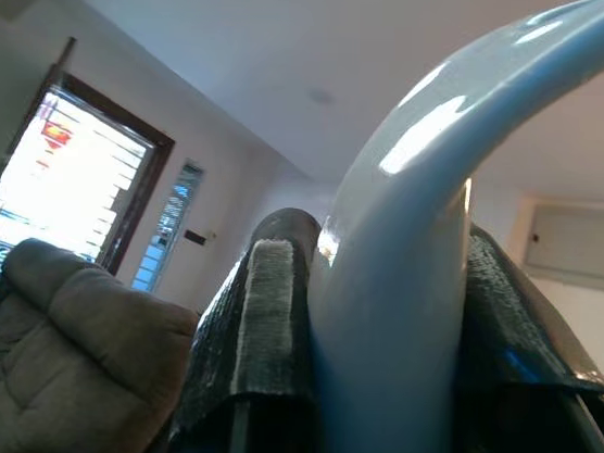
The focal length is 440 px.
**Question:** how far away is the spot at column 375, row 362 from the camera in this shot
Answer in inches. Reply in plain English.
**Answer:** 2.3 in.

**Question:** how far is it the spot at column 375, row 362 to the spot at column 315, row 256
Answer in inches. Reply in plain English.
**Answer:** 0.6 in or so.

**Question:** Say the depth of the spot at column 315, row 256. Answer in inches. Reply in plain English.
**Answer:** Roughly 2.4 in.

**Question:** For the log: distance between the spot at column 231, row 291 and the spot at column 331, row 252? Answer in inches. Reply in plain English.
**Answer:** Approximately 0.6 in.

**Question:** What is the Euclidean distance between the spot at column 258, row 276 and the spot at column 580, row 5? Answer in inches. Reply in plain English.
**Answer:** Roughly 2.3 in.

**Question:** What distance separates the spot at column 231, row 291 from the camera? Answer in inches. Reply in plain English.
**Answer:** Around 2.5 in.

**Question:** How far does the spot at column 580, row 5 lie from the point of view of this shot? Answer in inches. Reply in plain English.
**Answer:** Depth: 2.4 in.

